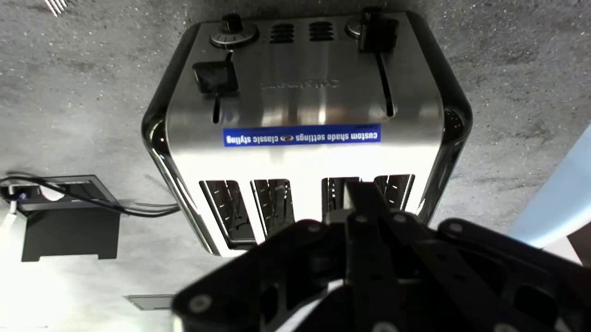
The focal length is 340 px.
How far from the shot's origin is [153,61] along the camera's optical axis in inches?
16.61

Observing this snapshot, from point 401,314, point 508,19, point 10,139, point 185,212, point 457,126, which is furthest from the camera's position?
point 10,139

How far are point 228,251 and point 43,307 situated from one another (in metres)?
1.159

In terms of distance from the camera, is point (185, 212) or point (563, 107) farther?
point (563, 107)

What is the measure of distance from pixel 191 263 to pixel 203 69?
28.48 inches

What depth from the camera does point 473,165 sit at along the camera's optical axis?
0.573 meters

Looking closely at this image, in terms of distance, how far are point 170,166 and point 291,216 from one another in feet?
0.452

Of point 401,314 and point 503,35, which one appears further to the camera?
point 503,35

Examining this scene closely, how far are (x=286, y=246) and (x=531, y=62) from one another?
0.457 m

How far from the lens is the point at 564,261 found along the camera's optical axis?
0.335 feet

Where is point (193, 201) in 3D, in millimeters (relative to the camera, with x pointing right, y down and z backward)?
(-101, 33, -327)

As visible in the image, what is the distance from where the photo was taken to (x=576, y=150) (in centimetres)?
55.0

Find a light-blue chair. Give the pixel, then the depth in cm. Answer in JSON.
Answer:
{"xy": [558, 194], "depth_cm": 64.5}

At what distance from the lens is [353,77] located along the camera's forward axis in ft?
0.941

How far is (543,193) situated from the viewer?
2.119 ft

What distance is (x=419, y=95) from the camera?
26.8 cm

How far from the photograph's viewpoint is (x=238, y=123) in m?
0.269

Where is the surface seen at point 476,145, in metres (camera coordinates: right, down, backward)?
(0.282, -0.034, -0.536)
